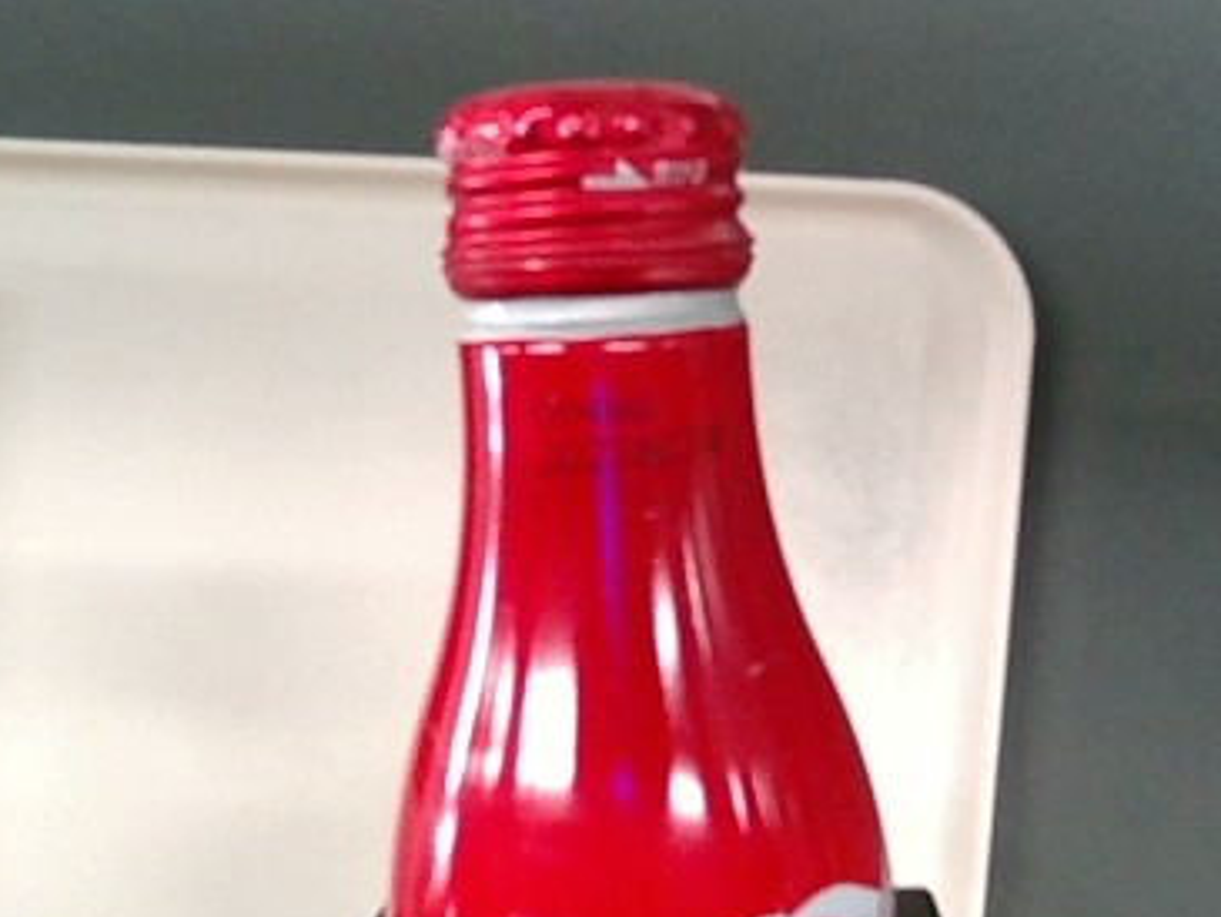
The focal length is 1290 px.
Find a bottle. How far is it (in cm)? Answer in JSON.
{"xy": [640, 881], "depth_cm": 10.4}
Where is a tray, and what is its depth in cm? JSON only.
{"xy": [105, 440], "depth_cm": 33.8}
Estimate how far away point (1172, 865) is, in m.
0.313
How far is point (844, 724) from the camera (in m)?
0.118
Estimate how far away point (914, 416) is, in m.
0.315
